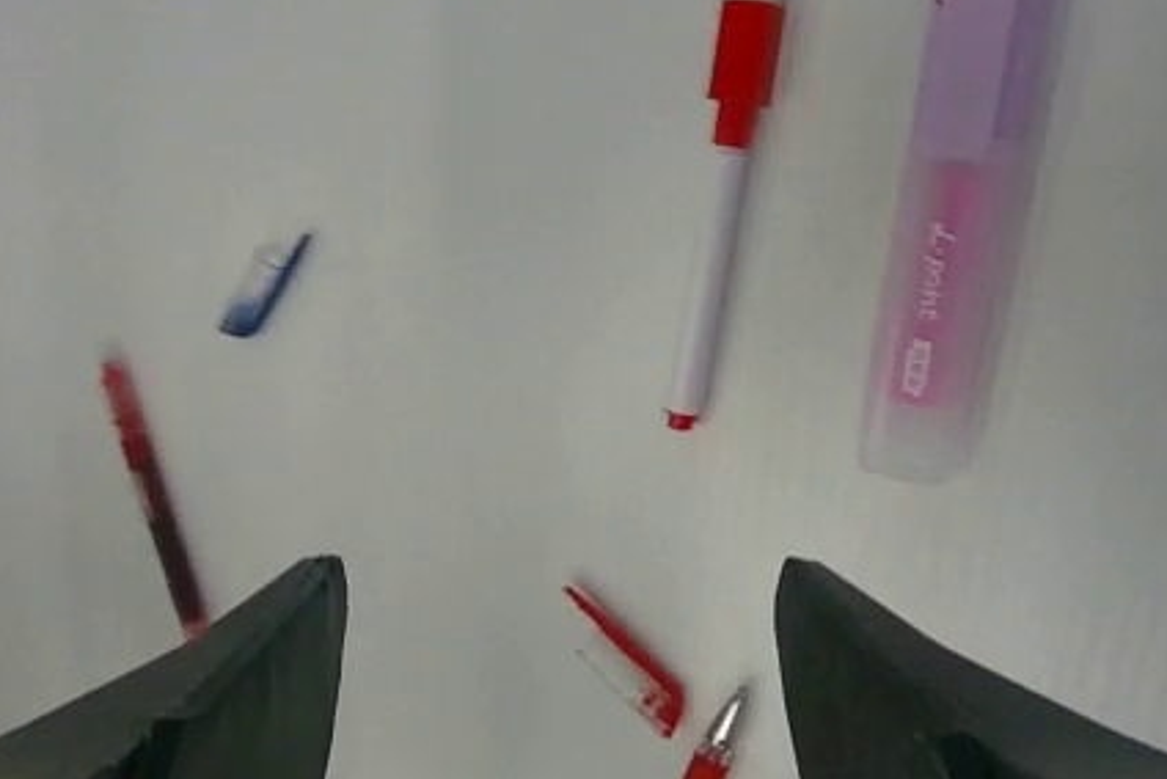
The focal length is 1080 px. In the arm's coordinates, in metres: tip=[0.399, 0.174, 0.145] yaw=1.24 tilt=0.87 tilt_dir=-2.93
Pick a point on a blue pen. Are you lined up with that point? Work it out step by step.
Blue pen: at (260, 293)
Spot straight below the gripper: (857, 444)
Offset right in the image ≈ -0.202 m
Offset up in the image ≈ 0.035 m
Image right, in the arm's axes = (cos(yaw), sin(yaw)) = (cos(1.24), sin(1.24)) = (0.325, 0.946)
Image up, in the arm's axes = (-sin(yaw), cos(yaw)) = (-0.946, 0.325)
Move = offset right × image right + offset up × image up = -0.202 × (0.325, 0.946) + 0.035 × (-0.946, 0.325) = (-0.099, -0.180) m
New position = tip + move = (0.399, 0.174) + (-0.099, -0.180) = (0.300, -0.006) m
Length of the move = √((-0.099)² + (-0.180)²) = 0.205 m
Lined up (within 0.02 m)? 0.205 ≥ 0.02, so no
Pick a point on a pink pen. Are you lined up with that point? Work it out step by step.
Pink pen: at (967, 180)
Spot straight below the gripper: (857, 444)
Offset right in the image ≈ 0.026 m
Offset up in the image ≈ 0.061 m
Image right, in the arm's axes = (cos(yaw), sin(yaw)) = (cos(1.24), sin(1.24)) = (0.325, 0.946)
Image up, in the arm's axes = (-sin(yaw), cos(yaw)) = (-0.946, 0.325)
Move = offset right × image right + offset up × image up = 0.026 × (0.325, 0.946) + 0.061 × (-0.946, 0.325) = (-0.049, 0.044) m
New position = tip + move = (0.399, 0.174) + (-0.049, 0.044) = (0.350, 0.218) m
Length of the move = √((-0.049)² + 0.044²) = 0.066 m
Lined up (within 0.02 m)? 0.066 ≥ 0.02, so no
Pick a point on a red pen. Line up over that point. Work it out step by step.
Red pen: at (711, 761)
Spot straight below the gripper: (857, 444)
Offset right in the image ≈ -0.036 m
Offset up in the image ≈ -0.091 m
Image right, in the arm's axes = (cos(yaw), sin(yaw)) = (cos(1.24), sin(1.24)) = (0.325, 0.946)
Image up, in the arm's axes = (-sin(yaw), cos(yaw)) = (-0.946, 0.325)
Move = offset right × image right + offset up × image up = -0.036 × (0.325, 0.946) + (-0.091) × (-0.946, 0.325) = (0.074, -0.064) m
New position = tip + move = (0.399, 0.174) + (0.074, -0.064) = (0.473, 0.110) m
Length of the move = √(0.074² + (-0.064)²) = 0.098 m
Already lined up (within 0.02 m)? 0.098 ≥ 0.02, so no
